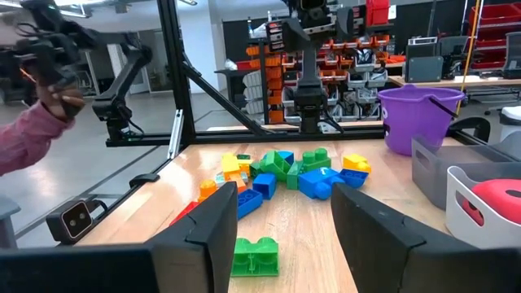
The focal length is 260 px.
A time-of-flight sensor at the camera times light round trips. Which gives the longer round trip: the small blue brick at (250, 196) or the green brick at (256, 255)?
the small blue brick
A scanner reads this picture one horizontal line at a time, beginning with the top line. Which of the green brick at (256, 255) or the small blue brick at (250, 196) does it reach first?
the small blue brick
